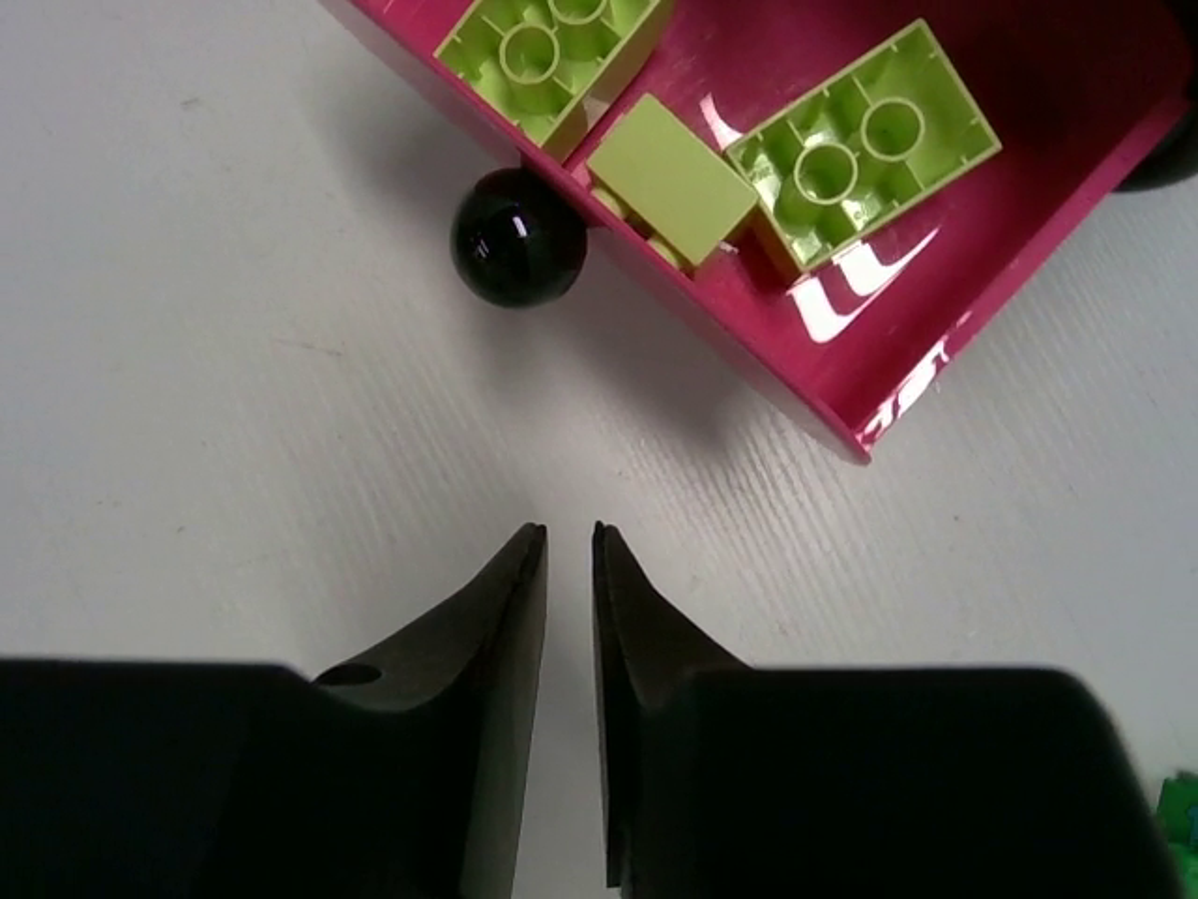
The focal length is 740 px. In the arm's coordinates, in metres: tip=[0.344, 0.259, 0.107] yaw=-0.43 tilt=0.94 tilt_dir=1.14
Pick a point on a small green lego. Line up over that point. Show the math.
Small green lego: at (656, 173)
Going straight down, the gripper lands at: (578, 524)
Offset right in the picture ≈ 0.017 m
Offset up in the picture ≈ 0.074 m
Picture right, in the arm's axes = (cos(yaw), sin(yaw)) = (cos(-0.43), sin(-0.43)) = (0.909, -0.417)
Picture up, in the arm's axes = (-sin(yaw), cos(yaw)) = (0.417, 0.909)
Move = offset right * picture right + offset up * picture up = 0.017 * (0.909, -0.417) + 0.074 * (0.417, 0.909) = (0.046, 0.060) m
Goal = tip + move = (0.344, 0.259) + (0.046, 0.060) = (0.390, 0.319) m
Length of the move = sqrt(0.046^2 + 0.060^2) = 0.076 m
Already lined up (within 0.02 m)? 0.076 >= 0.02, so no
